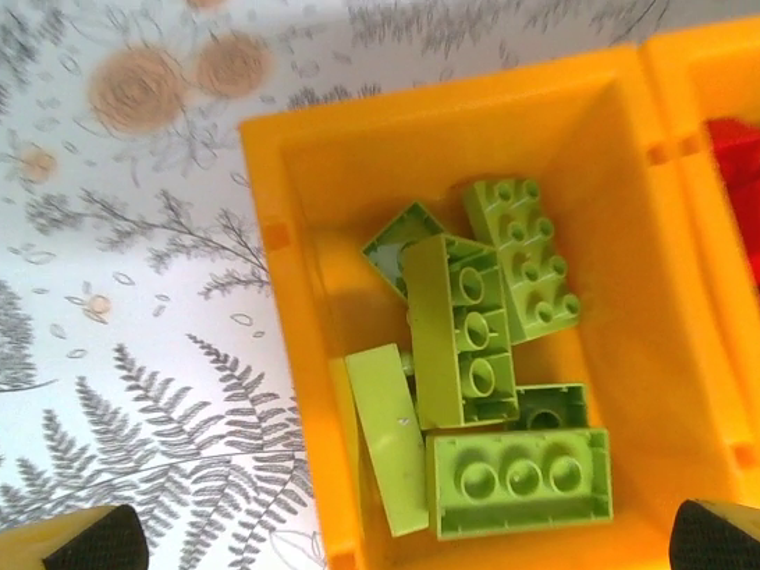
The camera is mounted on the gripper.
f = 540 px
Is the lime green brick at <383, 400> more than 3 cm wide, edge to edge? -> Nope.
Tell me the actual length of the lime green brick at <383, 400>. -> Based on the photo, the length of the lime green brick at <383, 400> is estimated at 6.3 cm.
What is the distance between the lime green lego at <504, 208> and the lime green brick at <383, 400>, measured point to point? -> The Euclidean distance from the lime green lego at <504, 208> to the lime green brick at <383, 400> measures 8.7 cm.
